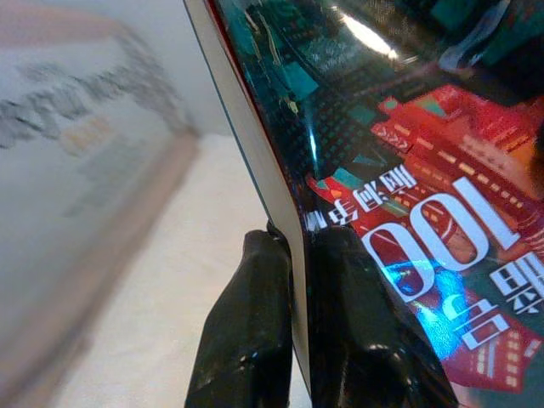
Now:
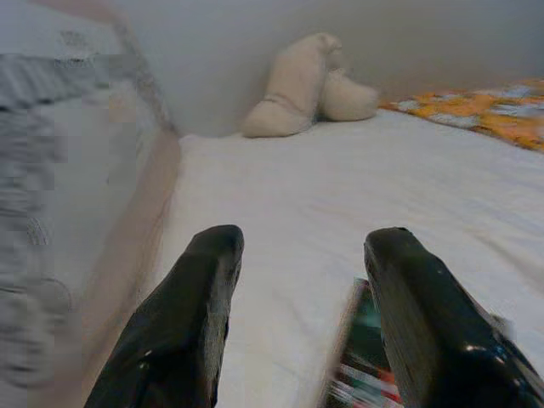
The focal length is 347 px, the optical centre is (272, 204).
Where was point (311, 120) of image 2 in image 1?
hidden
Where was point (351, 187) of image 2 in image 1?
hidden
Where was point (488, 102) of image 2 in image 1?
out of view
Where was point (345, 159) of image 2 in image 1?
hidden
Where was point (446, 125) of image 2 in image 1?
hidden
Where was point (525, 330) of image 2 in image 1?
hidden
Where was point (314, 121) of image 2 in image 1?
hidden
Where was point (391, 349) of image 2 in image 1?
on the gripper
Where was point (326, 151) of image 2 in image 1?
hidden
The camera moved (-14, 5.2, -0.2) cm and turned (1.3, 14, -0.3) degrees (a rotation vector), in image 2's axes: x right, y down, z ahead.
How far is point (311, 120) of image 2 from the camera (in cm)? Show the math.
Same point in image 1: hidden, so can't triangulate
Estimated depth: about 116.8 cm
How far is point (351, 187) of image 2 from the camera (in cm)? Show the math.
Same point in image 1: hidden, so can't triangulate
Estimated depth: about 70.3 cm
